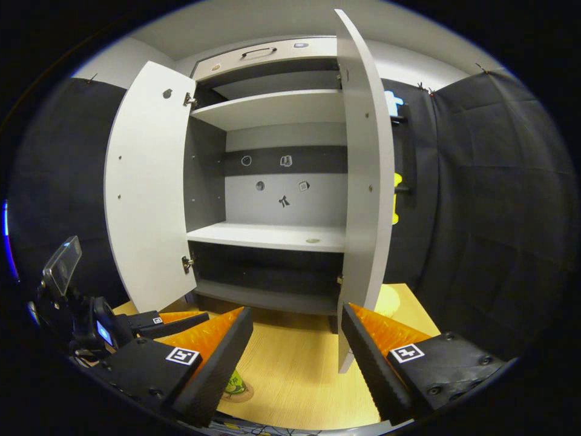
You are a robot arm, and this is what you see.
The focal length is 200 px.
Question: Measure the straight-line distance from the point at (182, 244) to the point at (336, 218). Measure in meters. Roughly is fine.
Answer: About 0.52 meters, straight-line.

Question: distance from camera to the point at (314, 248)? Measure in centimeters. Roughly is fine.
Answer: Maybe 46 centimeters.

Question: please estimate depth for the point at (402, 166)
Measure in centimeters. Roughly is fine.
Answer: Roughly 89 centimeters from the viewpoint.

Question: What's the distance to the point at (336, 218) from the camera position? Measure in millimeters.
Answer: 666 millimeters, roughly.

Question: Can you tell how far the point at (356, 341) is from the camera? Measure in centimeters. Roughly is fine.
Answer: I'd say 9 centimeters.

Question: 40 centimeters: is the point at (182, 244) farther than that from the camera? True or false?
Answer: true

